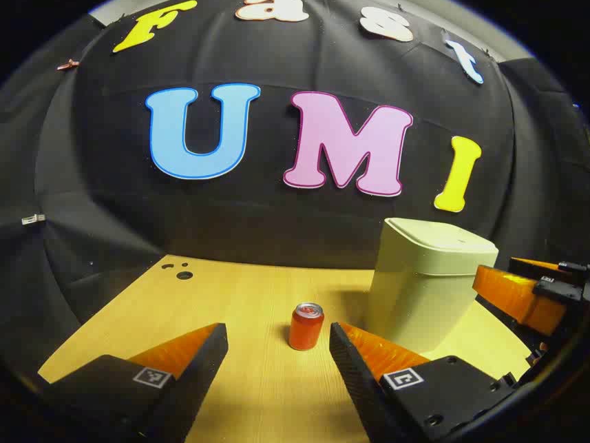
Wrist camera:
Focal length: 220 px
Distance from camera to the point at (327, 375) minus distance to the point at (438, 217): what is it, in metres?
-0.323 m

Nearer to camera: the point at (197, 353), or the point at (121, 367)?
the point at (121, 367)

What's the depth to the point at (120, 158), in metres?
0.528 m

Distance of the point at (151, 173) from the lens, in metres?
0.566 m

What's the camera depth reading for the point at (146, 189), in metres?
0.585 m

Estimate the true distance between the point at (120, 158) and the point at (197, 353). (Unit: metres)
0.746 m

